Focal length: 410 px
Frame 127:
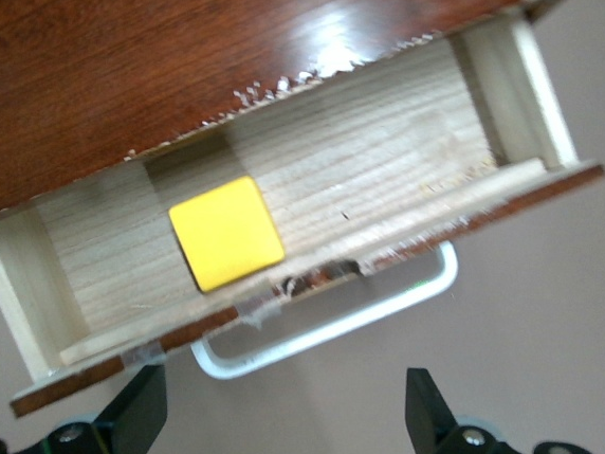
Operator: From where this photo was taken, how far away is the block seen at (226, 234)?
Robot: Around 22.5 centimetres
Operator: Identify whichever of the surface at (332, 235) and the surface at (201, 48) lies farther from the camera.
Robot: The surface at (332, 235)
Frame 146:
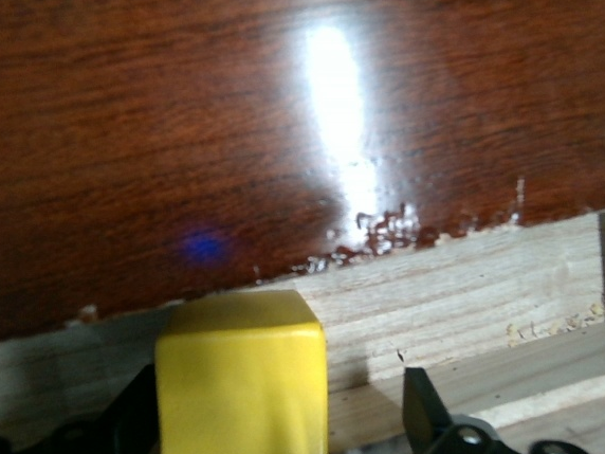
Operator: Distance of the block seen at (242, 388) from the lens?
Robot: Around 11.1 centimetres
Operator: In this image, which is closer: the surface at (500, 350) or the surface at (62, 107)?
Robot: The surface at (62, 107)
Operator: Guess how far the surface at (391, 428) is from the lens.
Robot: Around 15.3 centimetres
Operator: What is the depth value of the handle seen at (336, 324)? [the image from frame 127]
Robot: Around 30.6 centimetres
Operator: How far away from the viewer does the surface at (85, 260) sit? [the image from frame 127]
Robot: Around 27.2 centimetres
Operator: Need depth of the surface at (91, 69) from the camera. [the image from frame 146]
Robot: Around 7.6 centimetres
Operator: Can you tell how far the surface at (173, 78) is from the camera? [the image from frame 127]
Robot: Around 18.8 centimetres
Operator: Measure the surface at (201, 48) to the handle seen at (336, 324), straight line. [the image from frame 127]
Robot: Around 20.7 centimetres
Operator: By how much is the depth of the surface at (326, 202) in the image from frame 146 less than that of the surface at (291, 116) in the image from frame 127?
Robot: 19.0 centimetres
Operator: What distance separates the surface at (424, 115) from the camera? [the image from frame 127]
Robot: Around 27.6 centimetres
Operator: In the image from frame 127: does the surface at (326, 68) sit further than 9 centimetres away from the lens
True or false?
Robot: True
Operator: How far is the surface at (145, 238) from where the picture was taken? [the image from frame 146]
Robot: Around 7.8 centimetres
